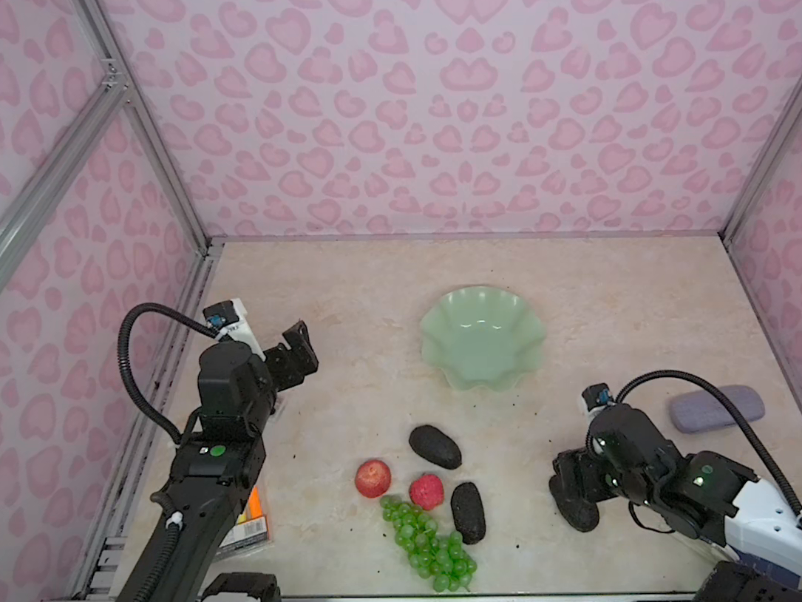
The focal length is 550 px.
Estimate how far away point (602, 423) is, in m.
0.656
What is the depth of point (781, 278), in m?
1.103
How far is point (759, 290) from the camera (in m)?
1.175
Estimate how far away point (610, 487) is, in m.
0.710
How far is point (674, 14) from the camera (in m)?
0.910
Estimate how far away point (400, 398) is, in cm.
98.9
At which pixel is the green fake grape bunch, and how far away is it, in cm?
(443, 560), 76.0 cm
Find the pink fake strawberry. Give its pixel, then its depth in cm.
(426, 492), 83.0 cm
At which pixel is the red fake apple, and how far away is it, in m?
(372, 478), 0.846 m
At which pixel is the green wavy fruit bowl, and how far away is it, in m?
(478, 336), 1.055 m
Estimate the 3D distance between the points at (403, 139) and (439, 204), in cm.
18.0
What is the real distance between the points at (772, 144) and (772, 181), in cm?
8.1
